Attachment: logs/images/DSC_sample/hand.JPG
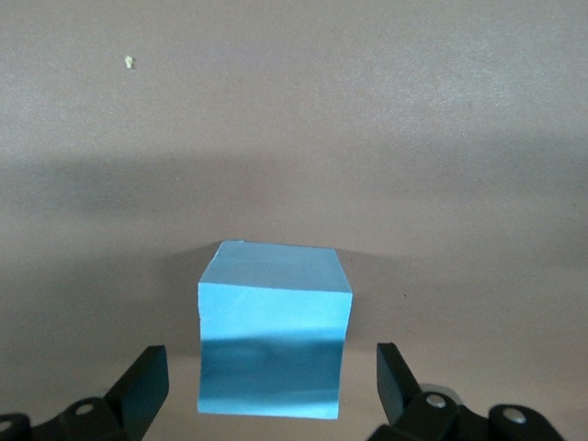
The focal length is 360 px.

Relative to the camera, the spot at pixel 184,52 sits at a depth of 17.1 centimeters.
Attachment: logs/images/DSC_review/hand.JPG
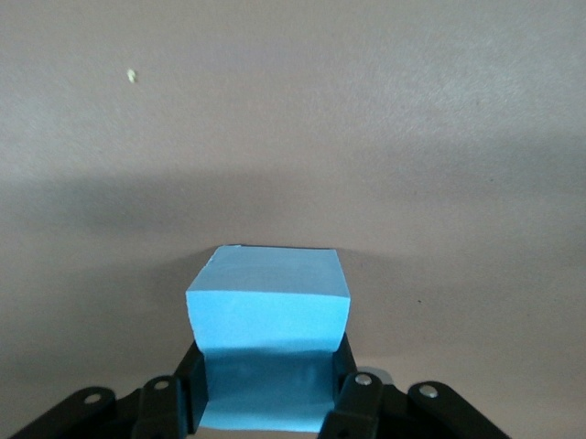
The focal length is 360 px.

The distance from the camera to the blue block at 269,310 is 13.3 centimeters.
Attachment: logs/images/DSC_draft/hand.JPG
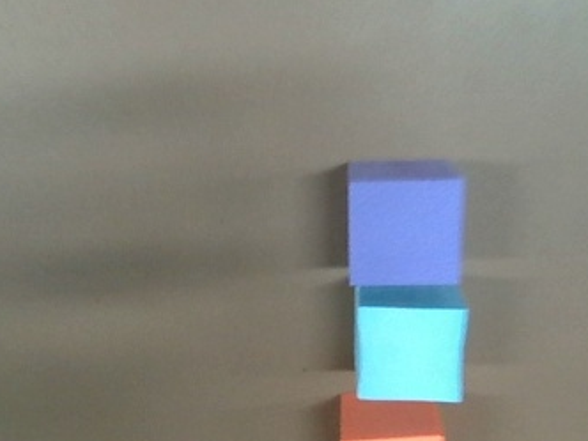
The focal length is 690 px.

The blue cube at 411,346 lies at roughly 38.8 centimeters from the camera.
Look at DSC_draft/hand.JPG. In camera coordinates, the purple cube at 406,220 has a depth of 36.2 centimeters.
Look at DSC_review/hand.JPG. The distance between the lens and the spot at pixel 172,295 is 19.7 centimeters.
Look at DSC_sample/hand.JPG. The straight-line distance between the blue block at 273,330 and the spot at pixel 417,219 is 10.4 centimeters.
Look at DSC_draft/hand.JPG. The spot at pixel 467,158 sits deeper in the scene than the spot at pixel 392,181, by 5.5 centimeters.
